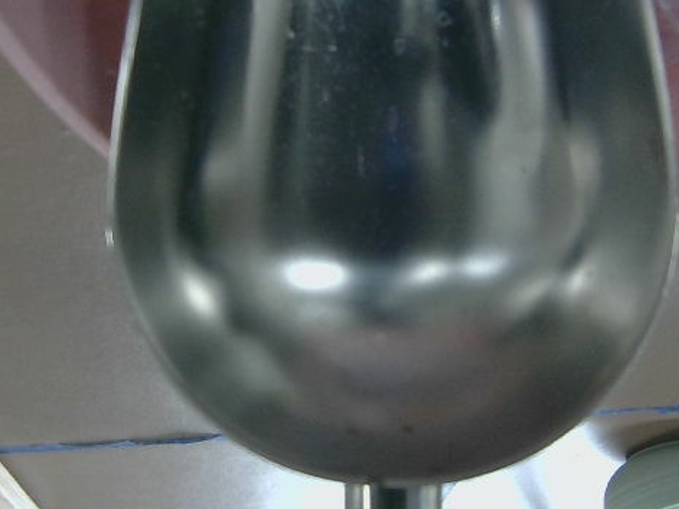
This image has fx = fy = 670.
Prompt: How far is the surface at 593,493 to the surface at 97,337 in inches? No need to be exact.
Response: The surface at 97,337 lies at a distance from the surface at 593,493 of about 21 in.

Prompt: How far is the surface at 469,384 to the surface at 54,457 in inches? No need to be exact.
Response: The surface at 54,457 lies at a distance from the surface at 469,384 of about 15 in.

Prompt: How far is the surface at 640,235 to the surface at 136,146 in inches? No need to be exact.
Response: The surface at 136,146 lies at a distance from the surface at 640,235 of about 4 in.

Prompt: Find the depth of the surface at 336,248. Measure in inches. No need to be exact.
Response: The depth of the surface at 336,248 is 5 in.

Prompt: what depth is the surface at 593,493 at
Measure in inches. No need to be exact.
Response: The z-distance from the camera to the surface at 593,493 is 26 in.

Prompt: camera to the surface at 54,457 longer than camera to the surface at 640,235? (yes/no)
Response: yes

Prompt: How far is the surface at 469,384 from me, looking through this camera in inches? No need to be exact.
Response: In this image, the depth of the surface at 469,384 is roughly 5 in.

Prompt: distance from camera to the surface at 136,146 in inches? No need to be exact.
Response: Looking through the camera, the surface at 136,146 is about 5 in away.

